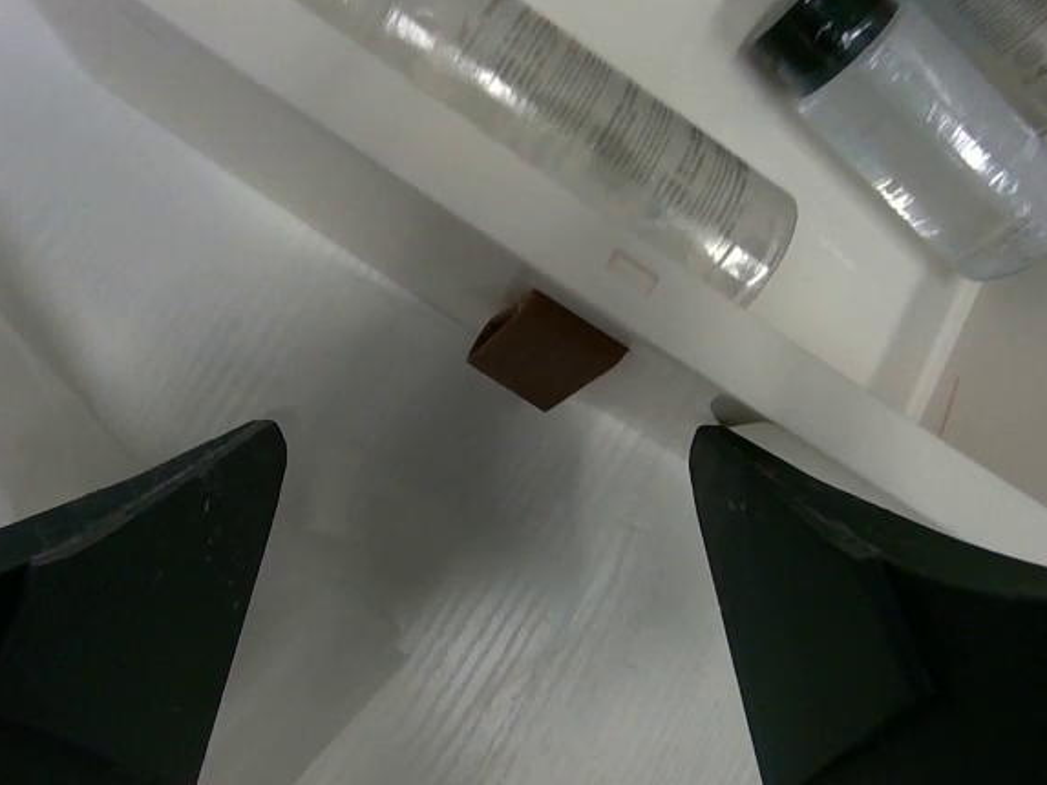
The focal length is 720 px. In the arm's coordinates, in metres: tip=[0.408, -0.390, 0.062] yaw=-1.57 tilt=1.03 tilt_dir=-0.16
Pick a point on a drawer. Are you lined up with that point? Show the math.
Drawer: at (302, 83)
Spot straight below the gripper: (460, 441)
Error right in the image ≈ -0.038 m
Error up in the image ≈ 0.048 m
Image right, in the arm's axes = (cos(yaw), sin(yaw)) = (cos(-1.57), sin(-1.57)) = (0.001, -1.000)
Image up, in the arm's axes = (-sin(yaw), cos(yaw)) = (1.000, 0.001)
Move = error right × image right + error up × image up = -0.038 × (0.001, -1.000) + 0.048 × (1.000, 0.001) = (0.048, 0.038) m
New position = tip + move = (0.408, -0.390) + (0.048, 0.038) = (0.456, -0.352) m
Length of the move = √(0.048² + 0.038²) = 0.061 m
Lined up (within 0.02 m)? 0.061 ≥ 0.02, so no
